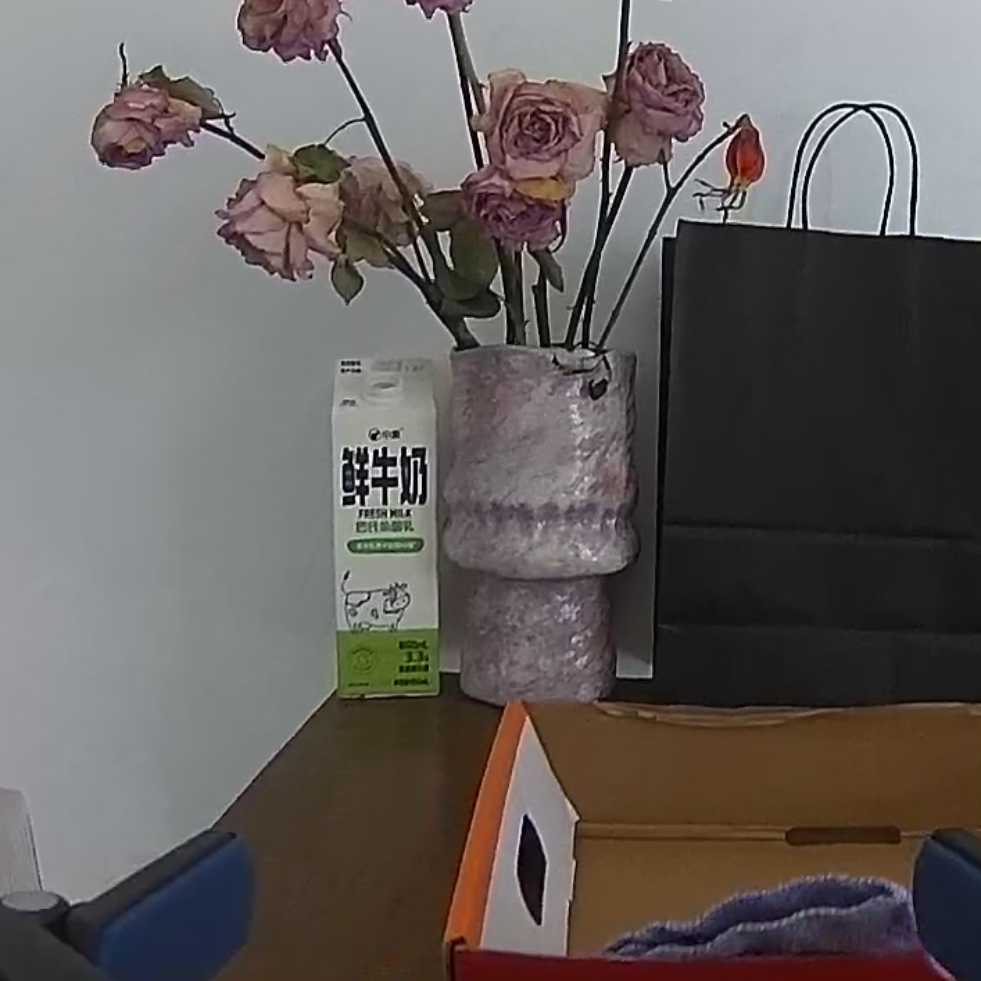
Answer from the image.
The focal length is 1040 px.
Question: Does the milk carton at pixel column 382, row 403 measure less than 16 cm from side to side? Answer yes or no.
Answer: yes

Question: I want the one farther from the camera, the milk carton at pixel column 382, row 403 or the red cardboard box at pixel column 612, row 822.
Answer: the milk carton

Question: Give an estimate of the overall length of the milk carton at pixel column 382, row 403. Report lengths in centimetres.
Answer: approx. 23.5 cm

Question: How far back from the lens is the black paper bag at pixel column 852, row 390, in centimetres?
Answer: approx. 65.8 cm

